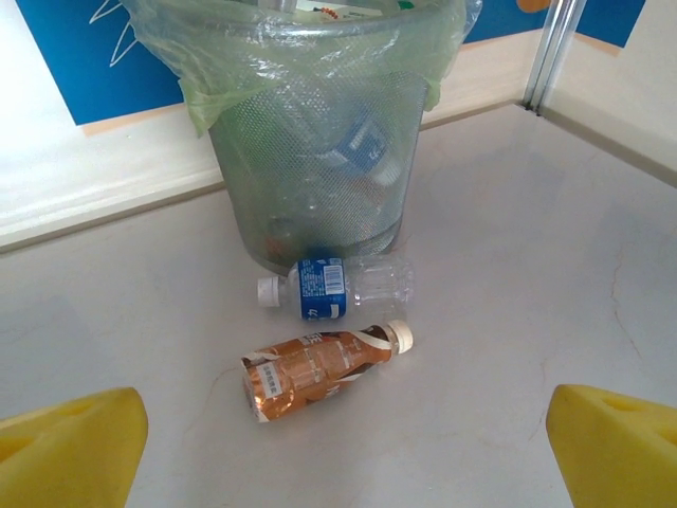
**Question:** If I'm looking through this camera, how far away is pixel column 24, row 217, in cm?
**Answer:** Around 54.0 centimetres.

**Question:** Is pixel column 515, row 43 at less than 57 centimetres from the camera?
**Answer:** No.

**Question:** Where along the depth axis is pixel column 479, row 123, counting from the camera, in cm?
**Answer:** Around 76.8 centimetres.

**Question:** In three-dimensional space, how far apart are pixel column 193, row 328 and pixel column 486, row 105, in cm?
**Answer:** Around 69.2 centimetres.

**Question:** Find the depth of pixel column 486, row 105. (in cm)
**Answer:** Around 81.8 centimetres.

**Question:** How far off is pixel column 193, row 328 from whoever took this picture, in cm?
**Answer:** Around 44.5 centimetres.

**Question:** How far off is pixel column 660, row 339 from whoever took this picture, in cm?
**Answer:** Around 43.1 centimetres.

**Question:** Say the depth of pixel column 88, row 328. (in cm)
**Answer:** Around 44.5 centimetres.

